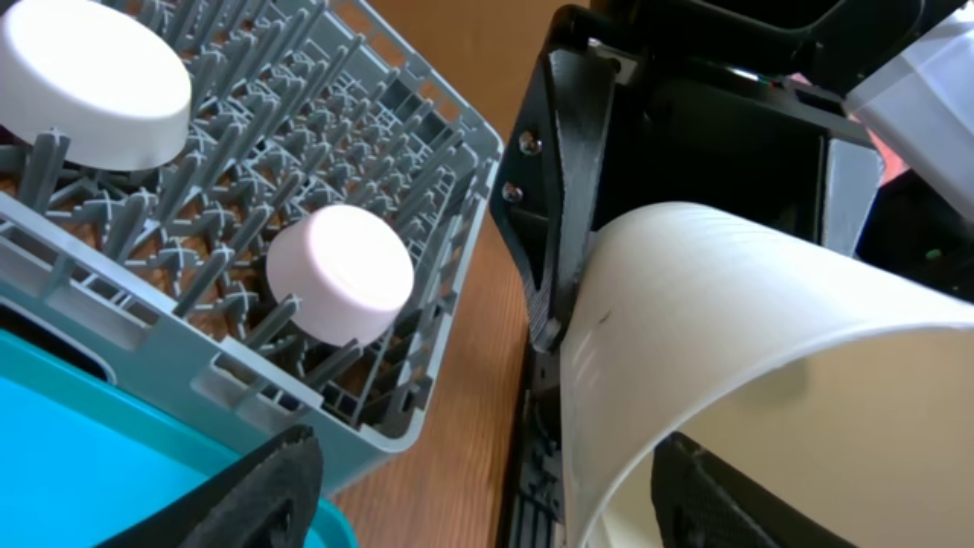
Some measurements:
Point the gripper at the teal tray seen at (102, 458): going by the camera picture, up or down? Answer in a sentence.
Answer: Go down to aim at the teal tray.
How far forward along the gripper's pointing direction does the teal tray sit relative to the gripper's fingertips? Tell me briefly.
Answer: Estimated 138 mm.
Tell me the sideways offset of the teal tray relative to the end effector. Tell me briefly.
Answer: Looks like 225 mm to the left.
